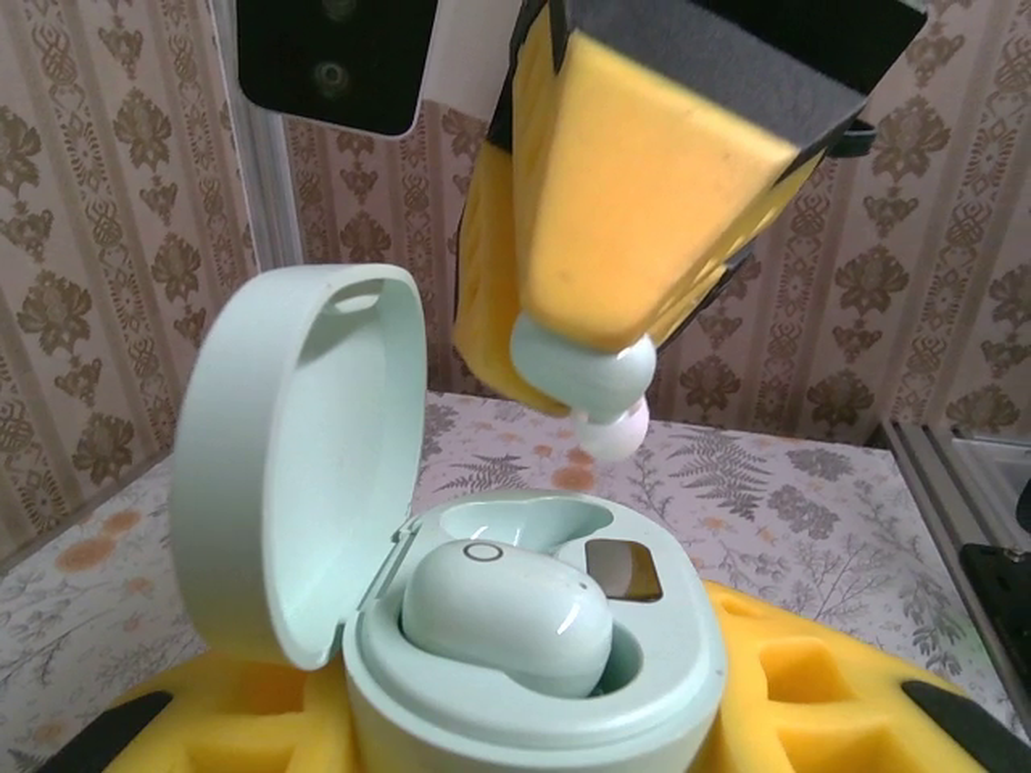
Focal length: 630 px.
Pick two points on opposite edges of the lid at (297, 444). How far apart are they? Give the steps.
Real size ≈ 3.6 cm
Opposite edges: (271, 661), (320, 266)
Size in pixels = √((320 − 271)² + (661 − 266)²) = 398 px
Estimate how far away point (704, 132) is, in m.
0.080
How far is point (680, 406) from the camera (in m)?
0.746
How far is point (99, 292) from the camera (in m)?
0.572
